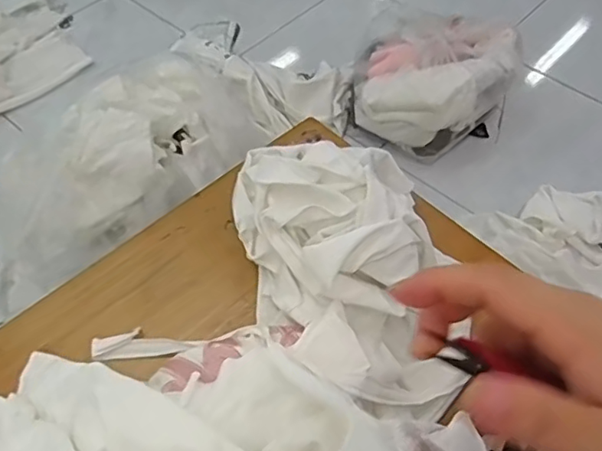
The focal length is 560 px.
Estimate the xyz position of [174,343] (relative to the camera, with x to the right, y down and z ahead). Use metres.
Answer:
(-0.134, 0.128, 0.624)

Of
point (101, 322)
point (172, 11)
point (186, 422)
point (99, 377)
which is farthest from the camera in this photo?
point (172, 11)

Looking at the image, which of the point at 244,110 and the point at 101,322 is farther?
the point at 244,110

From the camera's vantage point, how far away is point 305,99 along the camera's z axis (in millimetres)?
1077

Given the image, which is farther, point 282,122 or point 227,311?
point 282,122

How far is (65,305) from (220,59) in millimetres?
627

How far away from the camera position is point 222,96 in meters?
0.958

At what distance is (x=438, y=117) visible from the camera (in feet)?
3.110

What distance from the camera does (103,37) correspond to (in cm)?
131.5

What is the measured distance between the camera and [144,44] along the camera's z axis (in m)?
1.287

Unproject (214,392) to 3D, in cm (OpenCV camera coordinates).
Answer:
(-7.1, 14.1, 48.3)

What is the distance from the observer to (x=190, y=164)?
34.54 inches

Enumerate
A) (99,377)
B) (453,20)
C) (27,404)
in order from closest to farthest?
1. (99,377)
2. (27,404)
3. (453,20)

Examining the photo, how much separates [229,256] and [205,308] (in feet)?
0.224

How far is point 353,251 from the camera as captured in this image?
1.766ft

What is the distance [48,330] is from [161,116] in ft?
1.284

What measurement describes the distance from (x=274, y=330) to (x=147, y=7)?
1.123m

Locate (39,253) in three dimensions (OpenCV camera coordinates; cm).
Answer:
(-34.8, 3.7, 79.9)

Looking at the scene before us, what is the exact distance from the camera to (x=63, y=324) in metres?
0.648

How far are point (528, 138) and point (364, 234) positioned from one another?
676 millimetres

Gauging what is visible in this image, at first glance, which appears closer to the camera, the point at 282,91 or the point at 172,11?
the point at 282,91

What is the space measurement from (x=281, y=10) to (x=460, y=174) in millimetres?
649

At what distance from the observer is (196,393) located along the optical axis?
486mm
